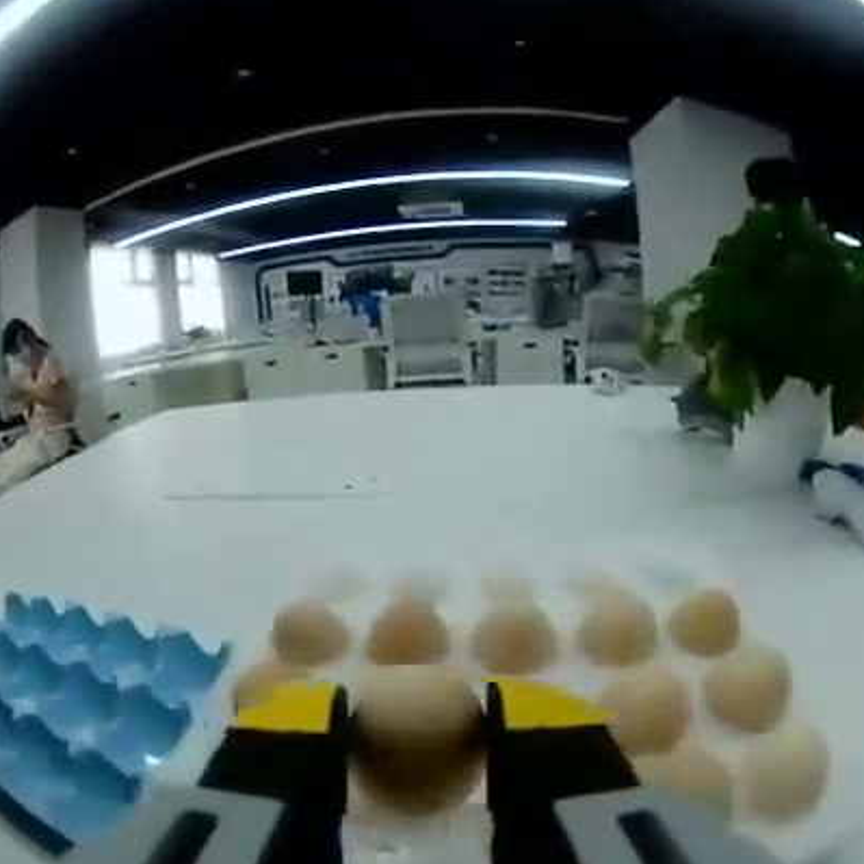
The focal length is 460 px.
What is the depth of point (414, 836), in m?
0.120
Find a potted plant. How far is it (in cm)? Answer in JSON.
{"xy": [789, 289], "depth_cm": 32.7}
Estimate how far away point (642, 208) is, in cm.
294.2
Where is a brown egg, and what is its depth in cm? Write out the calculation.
Position in the image: (408, 635)
Edges: (371, 631), (447, 631)
Size in pixels = 447 − 371 = 76 px
True size ≈ 3.7 cm
Depth = focal length × true size / size in pixels = 460 × 3.7 / 76 = 22.4 cm
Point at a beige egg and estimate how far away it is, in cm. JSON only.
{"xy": [707, 624], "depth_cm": 18.1}
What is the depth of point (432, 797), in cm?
8.9
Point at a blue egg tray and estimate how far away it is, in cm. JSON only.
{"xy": [87, 700], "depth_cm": 17.8}
